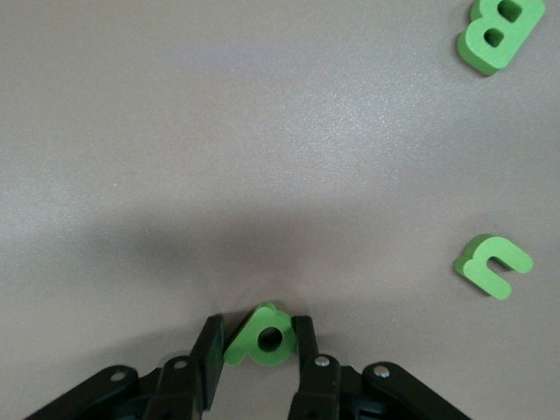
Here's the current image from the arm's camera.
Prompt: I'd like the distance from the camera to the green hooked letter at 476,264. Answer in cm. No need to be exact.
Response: ~14 centimeters

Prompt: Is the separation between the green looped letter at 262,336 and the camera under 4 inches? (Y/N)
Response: N

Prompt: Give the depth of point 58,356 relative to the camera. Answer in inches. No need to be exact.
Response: ~6 inches

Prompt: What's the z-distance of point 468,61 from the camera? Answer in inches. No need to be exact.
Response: ~6 inches

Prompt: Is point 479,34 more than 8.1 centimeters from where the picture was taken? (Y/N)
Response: Y

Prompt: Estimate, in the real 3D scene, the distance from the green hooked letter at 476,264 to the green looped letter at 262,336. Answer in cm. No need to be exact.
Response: ~10 centimeters

